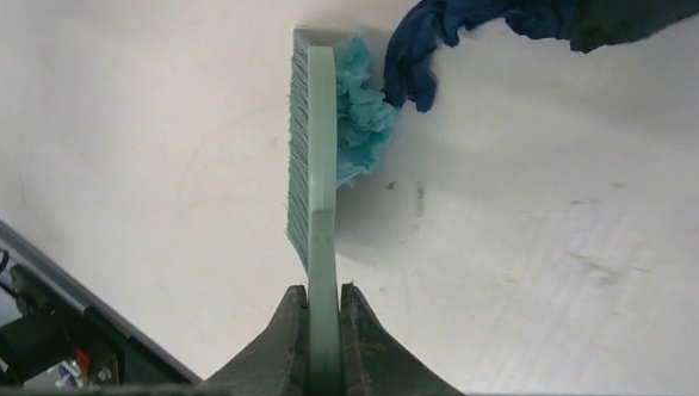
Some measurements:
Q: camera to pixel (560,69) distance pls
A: 8.0 inches
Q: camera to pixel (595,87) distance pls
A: 7.8 inches
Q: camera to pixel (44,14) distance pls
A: 15.1 inches
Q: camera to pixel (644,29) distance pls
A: 7.0 inches
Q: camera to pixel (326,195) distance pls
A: 5.2 inches
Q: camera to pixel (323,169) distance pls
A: 5.2 inches
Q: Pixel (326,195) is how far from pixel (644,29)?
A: 5.0 inches
